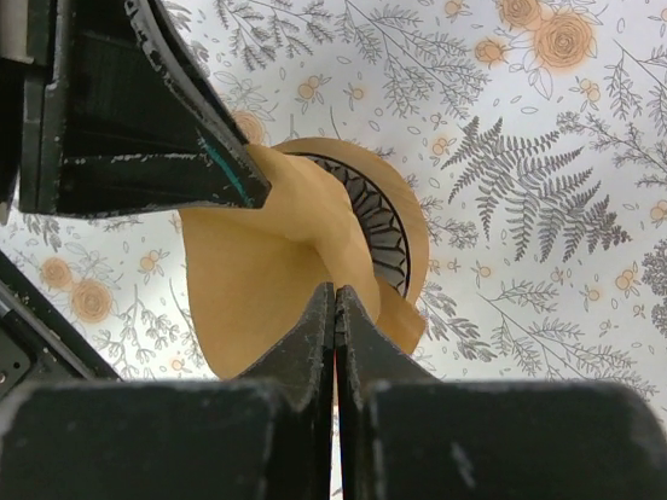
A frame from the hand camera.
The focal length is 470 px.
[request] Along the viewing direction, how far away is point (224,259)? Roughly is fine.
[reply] 21 centimeters
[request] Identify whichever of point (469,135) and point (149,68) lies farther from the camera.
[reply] Point (469,135)
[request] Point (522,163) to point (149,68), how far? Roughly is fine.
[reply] 31 centimeters
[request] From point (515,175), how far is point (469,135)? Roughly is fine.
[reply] 5 centimeters
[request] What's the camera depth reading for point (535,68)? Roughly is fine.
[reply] 36 centimeters
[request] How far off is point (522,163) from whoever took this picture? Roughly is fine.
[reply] 37 centimeters
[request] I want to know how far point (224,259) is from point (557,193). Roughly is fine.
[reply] 28 centimeters
